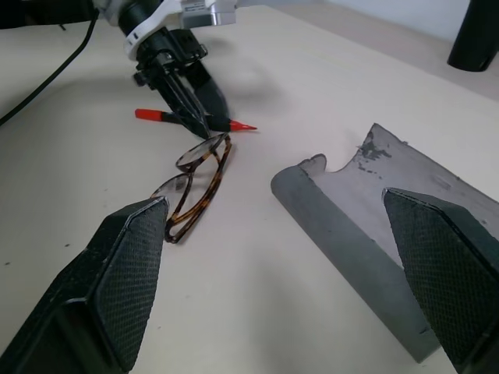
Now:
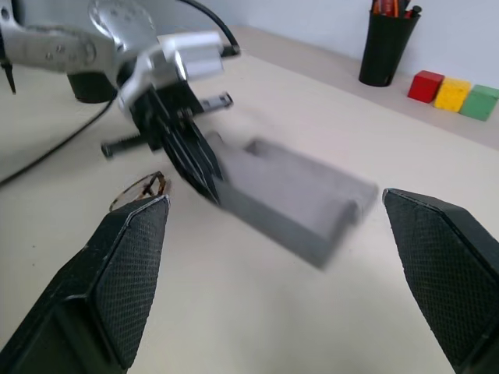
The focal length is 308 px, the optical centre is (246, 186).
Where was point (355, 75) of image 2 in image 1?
[445, 59]
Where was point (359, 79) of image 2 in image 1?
[449, 63]
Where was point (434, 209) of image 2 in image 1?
on the gripper
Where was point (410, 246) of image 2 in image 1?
on the gripper
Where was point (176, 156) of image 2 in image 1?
moved
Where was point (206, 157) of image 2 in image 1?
moved
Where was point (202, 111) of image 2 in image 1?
moved
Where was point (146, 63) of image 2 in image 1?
moved
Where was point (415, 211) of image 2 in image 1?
on the gripper
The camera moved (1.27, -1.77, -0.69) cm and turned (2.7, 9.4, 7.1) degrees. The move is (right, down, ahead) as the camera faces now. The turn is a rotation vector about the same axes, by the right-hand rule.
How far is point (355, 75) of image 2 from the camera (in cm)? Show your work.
Match in image 1: (445, 59)
Lens distortion: small
Without the rotation = (445, 59) rotated by (-2.7, -9.4, -7.1) degrees = (363, 67)
Disparity in x = 363 - 355 = 8 px, too small to triangulate
Depth ~ 61.4 cm
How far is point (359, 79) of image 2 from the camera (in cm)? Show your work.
Match in image 1: (449, 63)
Lens distortion: small
Without the rotation = (449, 63) rotated by (-2.7, -9.4, -7.1) degrees = (367, 70)
Disparity in y = 70 - 79 = -9 px, too small to triangulate
Depth ~ 59.2 cm
